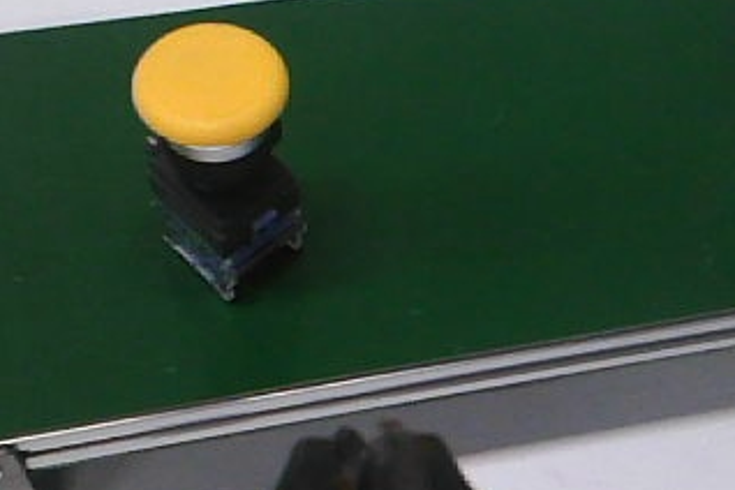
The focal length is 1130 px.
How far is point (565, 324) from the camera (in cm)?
32.6
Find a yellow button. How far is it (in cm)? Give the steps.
Location: (209, 82)
Edge pixels: (132, 84), (287, 84)
Apparent size = 287 - 132 = 155 px
Physical size ~ 3.7 cm
Distance = focal length * physical size / apparent size = 1130 * 3.7 / 155 = 27.0 cm
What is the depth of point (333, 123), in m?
0.366
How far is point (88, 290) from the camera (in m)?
0.329
